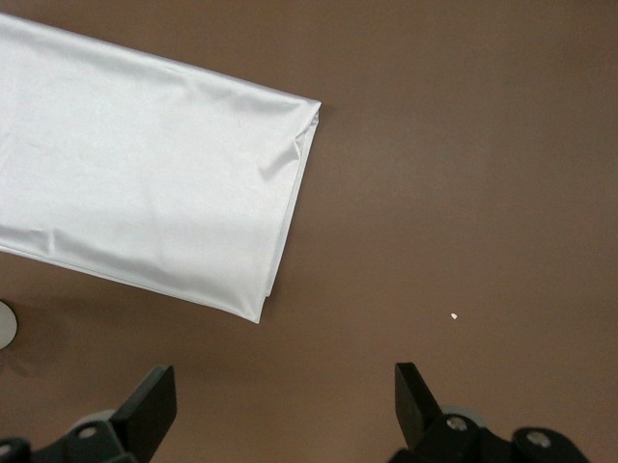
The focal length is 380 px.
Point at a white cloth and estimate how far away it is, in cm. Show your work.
Location: (151, 169)
Edges: (101, 276), (162, 59)
Span in the image = sqrt((162 - 101)^2 + (276 - 59)^2) = 225 px
Physical span ≈ 34.4 cm
Distance from the camera = focal length * physical span / span in the image = 380 * 34.4 / 225 = 58.1 cm
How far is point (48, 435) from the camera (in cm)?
61.9
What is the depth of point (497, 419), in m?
0.607
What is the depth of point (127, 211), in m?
0.572
